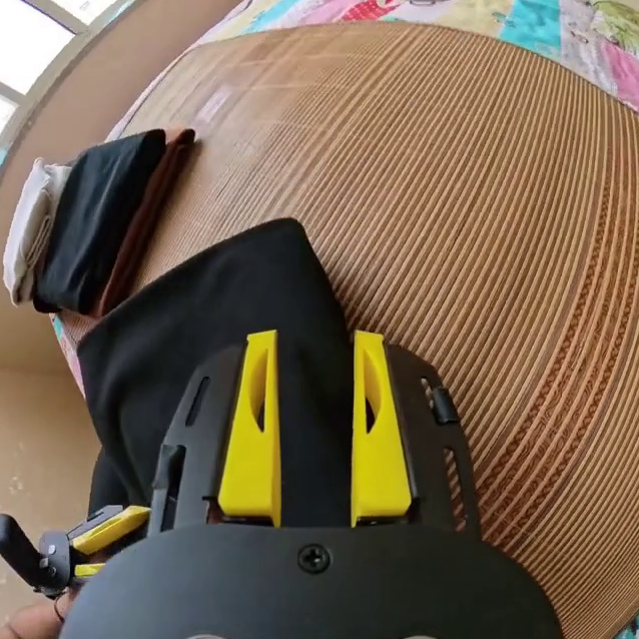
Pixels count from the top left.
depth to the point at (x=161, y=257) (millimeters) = 349
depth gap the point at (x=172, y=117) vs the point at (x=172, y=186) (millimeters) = 94
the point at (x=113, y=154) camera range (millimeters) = 364
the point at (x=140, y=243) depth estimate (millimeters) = 375
